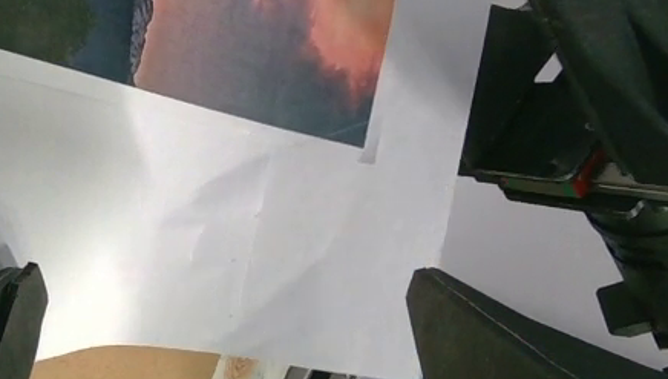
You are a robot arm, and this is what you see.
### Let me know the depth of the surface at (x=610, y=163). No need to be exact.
Roughly 0.24 m.

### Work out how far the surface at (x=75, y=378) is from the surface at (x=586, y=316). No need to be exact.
That's roughly 0.59 m.

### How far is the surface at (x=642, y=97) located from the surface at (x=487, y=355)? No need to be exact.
Close to 0.12 m.

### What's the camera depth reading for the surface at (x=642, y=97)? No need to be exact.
About 0.20 m.

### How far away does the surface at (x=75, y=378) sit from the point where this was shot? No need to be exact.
0.17 m.

